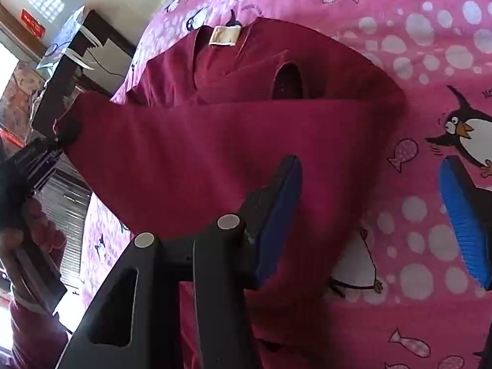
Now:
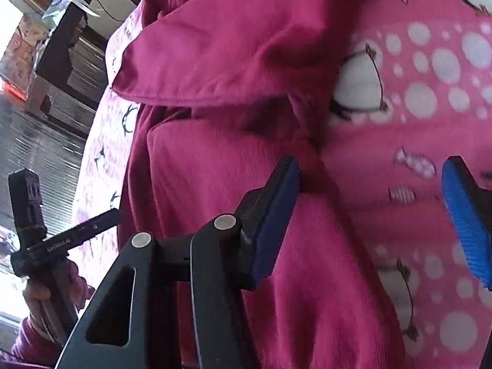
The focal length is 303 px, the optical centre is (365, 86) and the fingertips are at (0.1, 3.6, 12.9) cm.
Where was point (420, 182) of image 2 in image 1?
[415, 359]
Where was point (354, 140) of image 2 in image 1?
[350, 318]
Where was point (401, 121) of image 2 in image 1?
[395, 303]
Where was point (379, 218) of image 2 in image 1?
out of view
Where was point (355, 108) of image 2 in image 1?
[349, 285]
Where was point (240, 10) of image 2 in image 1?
[208, 164]
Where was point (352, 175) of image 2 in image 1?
[347, 351]
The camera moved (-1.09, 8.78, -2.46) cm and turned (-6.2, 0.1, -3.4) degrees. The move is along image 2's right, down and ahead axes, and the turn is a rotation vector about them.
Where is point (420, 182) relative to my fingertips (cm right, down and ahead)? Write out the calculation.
Match in image 1: (415, 359)
Lens distortion: too large to triangulate
Depth by eye: about 15.5 cm
Right of the camera: about 3.0 cm
Down from the camera: about 5.2 cm
Offset = (right, down, depth) - fingertips = (3.0, 5.2, 15.5) - (0.1, 3.6, 12.9) = (2.9, 1.6, 2.6) cm
If I closed now, would that point be between the fingertips? no
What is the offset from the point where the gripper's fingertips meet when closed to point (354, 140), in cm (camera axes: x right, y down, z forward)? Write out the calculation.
Match in image 1: (350, 318)
Lens distortion: too large to triangulate
Depth by eye: about 17.9 cm
Right of the camera = (x - centre x) * depth / focal length = (354 - 365) * 17.9 / 303 = -0.6 cm
Down from the camera = (y - centre y) * depth / focal length = (140 - 86) * 17.9 / 303 = 3.2 cm
Offset = (right, down, depth) - fingertips = (-0.6, 3.2, 17.9) - (0.1, 3.6, 12.9) = (-0.7, -0.4, 5.0) cm
If I closed now, would that point be between the fingertips? no
